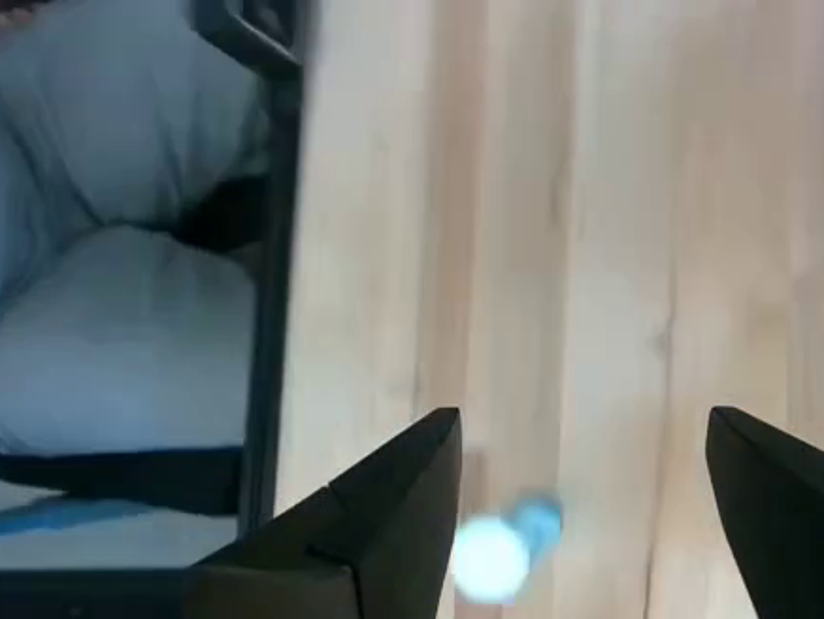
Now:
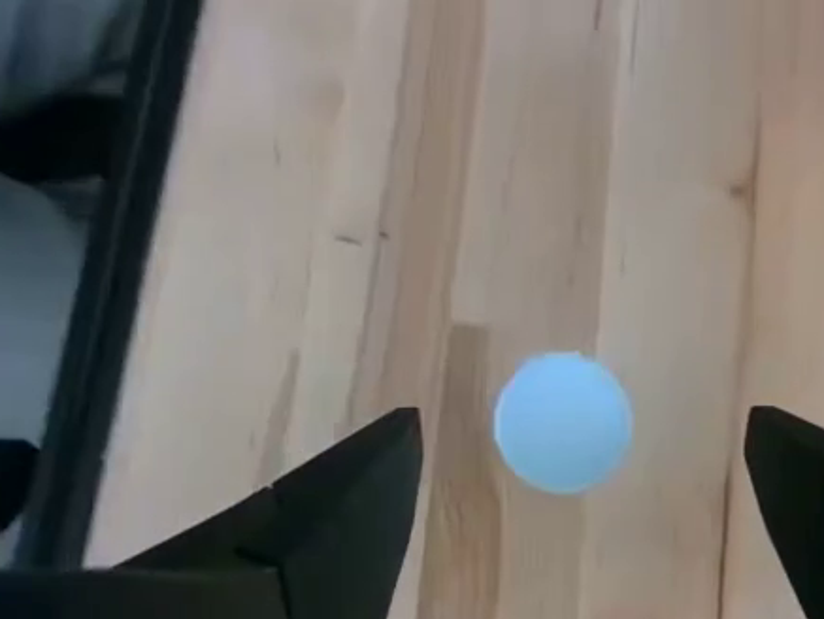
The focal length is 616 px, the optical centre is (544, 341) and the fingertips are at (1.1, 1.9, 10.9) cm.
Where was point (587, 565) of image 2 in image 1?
[556, 612]
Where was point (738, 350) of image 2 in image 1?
[658, 468]
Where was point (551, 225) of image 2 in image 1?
[526, 377]
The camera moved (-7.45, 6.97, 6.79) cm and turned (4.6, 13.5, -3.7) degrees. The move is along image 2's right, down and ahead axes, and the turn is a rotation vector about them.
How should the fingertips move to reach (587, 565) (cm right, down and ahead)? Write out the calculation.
In image 1: (556, 612)
Lens distortion: small
Corrected for the turn = (556, 612) rotated by (-4.6, -13.5, 3.7) degrees = (386, 677)
Disparity in x = 386 - 587 = -201 px
Pixels from centre = 386 - 544 = -158 px
Depth = (focal length × move right - pixels from centre × move ahead) / disparity = (616 × (-7.45) - (-158) × 6.79) / (-201) = (-4589.2 - (-1072.82)) / (-201) = -3516.38 / (-201) = 17.5 cm
Right of the camera = (x - centre x) × depth / focal length = (587 - 544) × 17.5 / 616 = 1.2 cm
Down from the camera = (y - centre y) × depth / focal length = (565 - 341) × 17.5 / 616 = 6.4 cm
From the fingertips = (right, down, depth) - fingertips = (1.2, 6.4, 17.5) - (1.1, 1.9, 10.9) = (0.1, 4.5, 6.6) cm
Between the fingers? no
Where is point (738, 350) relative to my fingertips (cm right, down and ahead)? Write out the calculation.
In image 1: (658, 468)
Lens distortion: small
Corrected for the turn = (658, 468) rotated by (-4.6, -13.5, 3.7) degrees = (502, 521)
Disparity in x = 502 - 738 = -236 px
Pixels from centre = 502 - 544 = -42 px
Depth = (focal length × move right - pixels from centre × move ahead) / disparity = (616 × (-7.45) - (-42) × 6.79) / (-236) = (-4589.2 - (-285.18)) / (-236) = -4304.02 / (-236) = 18.2 cm
Right of the camera = (x - centre x) × depth / focal length = (738 - 544) × 18.2 / 616 = 5.7 cm
Down from the camera = (y - centre y) × depth / focal length = (350 - 341) × 18.2 / 616 = 0.3 cm
From the fingertips = (right, down, depth) - fingertips = (5.7, 0.3, 18.2) - (1.1, 1.9, 10.9) = (4.6, -1.6, 7.3) cm
Between the fingers? no
